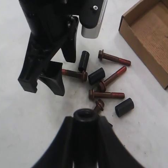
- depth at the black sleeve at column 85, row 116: 111 mm
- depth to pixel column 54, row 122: 282 mm
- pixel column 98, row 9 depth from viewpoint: 176 mm
